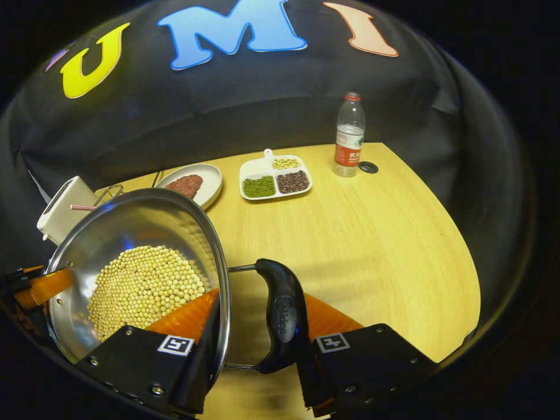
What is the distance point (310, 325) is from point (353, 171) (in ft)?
1.34

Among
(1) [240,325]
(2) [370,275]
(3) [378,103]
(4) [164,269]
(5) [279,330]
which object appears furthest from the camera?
(3) [378,103]

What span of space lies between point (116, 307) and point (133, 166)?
1.835 feet

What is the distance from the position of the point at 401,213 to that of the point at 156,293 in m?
0.43

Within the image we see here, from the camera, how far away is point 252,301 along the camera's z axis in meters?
0.24

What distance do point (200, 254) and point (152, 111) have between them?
487 mm

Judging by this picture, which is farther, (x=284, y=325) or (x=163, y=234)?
(x=163, y=234)

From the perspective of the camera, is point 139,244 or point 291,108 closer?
point 139,244

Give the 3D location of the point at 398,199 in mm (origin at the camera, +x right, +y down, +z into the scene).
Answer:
(269, -27, 362)

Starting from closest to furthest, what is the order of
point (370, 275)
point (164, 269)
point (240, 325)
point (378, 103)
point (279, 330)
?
point (279, 330) → point (164, 269) → point (240, 325) → point (370, 275) → point (378, 103)

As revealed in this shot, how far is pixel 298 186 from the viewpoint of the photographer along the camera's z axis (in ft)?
1.31

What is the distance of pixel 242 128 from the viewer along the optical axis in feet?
1.54

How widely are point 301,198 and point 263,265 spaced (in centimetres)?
28.7

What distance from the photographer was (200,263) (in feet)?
0.55

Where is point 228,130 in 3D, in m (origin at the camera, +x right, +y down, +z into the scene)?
(-0.135, -0.255, 0.468)

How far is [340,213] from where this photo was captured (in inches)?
13.87

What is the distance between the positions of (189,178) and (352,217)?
405 mm

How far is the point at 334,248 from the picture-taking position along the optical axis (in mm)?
300

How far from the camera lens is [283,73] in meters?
0.35

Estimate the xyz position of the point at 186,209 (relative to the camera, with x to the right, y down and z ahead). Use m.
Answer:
(-0.080, -0.001, 0.147)

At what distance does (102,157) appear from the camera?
0.40 metres

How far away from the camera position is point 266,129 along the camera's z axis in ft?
1.59
